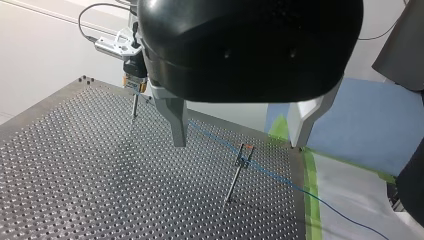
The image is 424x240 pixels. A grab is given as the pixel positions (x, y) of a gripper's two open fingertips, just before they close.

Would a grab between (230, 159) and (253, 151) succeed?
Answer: Yes

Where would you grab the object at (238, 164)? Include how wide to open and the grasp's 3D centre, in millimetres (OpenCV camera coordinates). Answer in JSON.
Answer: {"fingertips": [[230, 151], [257, 161]], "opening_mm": 64, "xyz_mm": [64, 60, 677]}

